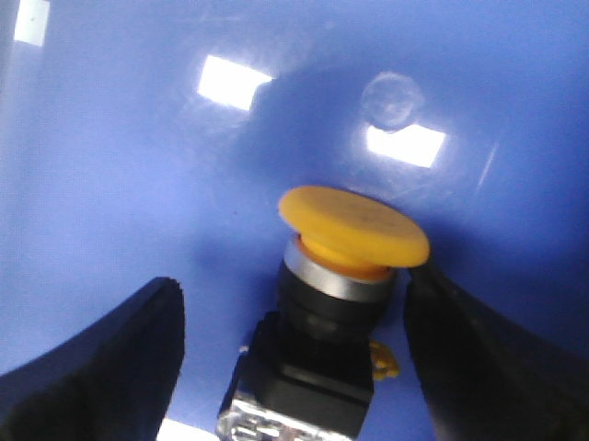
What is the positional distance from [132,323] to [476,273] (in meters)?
0.094

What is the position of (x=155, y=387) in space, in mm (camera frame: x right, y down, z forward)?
(-31, 42, 102)

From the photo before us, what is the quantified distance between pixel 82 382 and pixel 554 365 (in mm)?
76

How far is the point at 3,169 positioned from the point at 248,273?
8.1 cm

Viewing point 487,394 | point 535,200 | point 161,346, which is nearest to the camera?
point 487,394

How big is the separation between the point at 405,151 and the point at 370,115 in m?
0.014

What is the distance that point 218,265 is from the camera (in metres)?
0.137

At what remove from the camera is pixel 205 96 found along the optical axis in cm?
13.0

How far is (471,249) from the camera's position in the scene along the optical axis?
0.130m

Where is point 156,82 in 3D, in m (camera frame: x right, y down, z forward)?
(-0.040, -0.034, 0.131)

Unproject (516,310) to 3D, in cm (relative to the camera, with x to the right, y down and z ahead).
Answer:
(6.4, 3.2, 13.2)

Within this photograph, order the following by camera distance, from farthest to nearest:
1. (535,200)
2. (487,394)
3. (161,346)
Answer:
(535,200) > (161,346) > (487,394)

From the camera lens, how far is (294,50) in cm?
12.5

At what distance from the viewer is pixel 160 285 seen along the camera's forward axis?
109 mm

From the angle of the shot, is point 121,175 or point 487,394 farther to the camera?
point 121,175

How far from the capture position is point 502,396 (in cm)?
7.8

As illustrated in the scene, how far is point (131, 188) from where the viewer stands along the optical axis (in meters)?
0.136

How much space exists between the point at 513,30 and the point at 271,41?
6.4 centimetres

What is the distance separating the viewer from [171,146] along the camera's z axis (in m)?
0.133

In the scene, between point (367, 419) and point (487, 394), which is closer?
point (487, 394)

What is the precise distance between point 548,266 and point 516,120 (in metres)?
0.042

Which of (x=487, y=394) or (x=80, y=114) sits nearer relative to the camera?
(x=487, y=394)

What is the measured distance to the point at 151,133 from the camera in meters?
0.133
